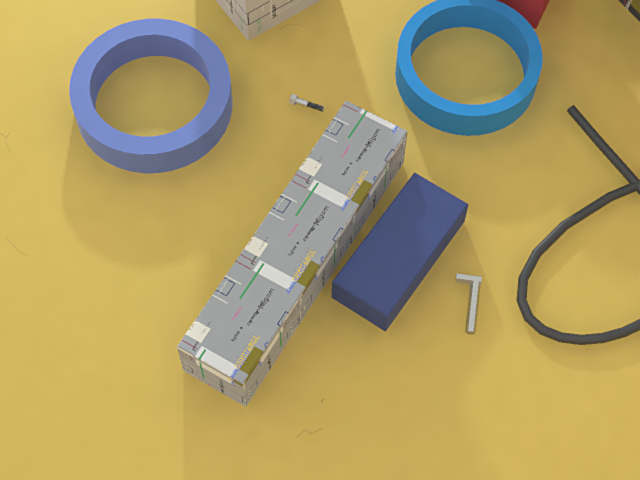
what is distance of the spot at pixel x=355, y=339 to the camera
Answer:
about 75.4cm
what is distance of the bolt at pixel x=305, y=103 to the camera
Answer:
about 82.0cm
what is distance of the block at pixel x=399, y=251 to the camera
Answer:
about 75.2cm
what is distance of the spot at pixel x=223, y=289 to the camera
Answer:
about 72.3cm
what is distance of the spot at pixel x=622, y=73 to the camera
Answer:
about 83.7cm
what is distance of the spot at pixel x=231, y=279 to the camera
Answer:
about 72.6cm
